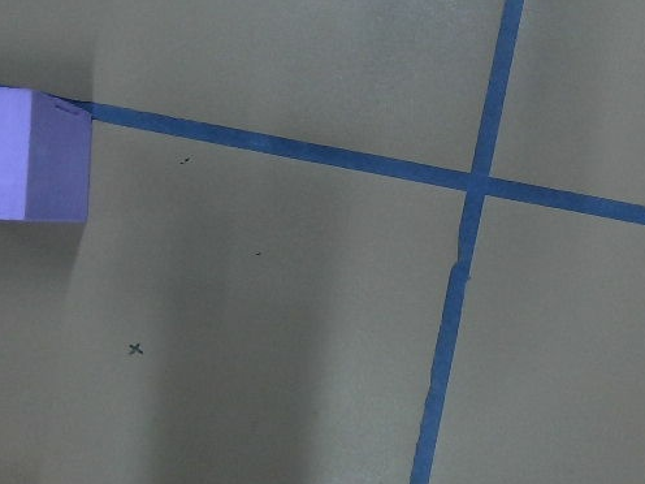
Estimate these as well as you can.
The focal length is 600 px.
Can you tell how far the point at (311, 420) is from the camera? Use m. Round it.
About 0.33 m.
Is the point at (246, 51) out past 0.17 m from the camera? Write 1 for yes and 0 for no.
1
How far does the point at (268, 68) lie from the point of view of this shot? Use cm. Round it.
Depth: 33 cm.
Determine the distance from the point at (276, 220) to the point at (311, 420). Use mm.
Straight line: 111 mm.
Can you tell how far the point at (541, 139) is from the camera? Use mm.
318 mm.
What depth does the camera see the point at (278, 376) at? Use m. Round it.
It's 0.33 m away.
